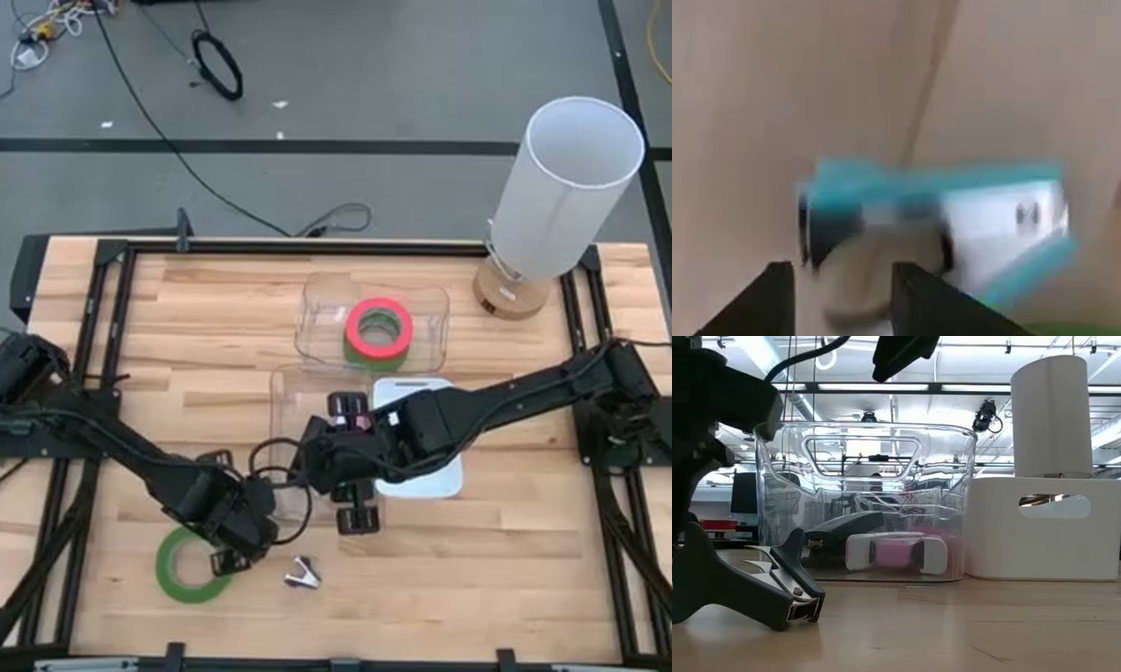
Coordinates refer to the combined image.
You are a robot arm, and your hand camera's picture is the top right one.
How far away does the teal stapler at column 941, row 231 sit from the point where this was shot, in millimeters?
120 mm.

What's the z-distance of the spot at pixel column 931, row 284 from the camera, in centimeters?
9.6 cm.

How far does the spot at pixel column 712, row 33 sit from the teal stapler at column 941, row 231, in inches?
2.4 in.

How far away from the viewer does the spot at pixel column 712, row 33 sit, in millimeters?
109 mm.

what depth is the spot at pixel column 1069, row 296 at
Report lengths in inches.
5.3 in.

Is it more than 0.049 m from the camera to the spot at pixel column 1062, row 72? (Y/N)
Y.

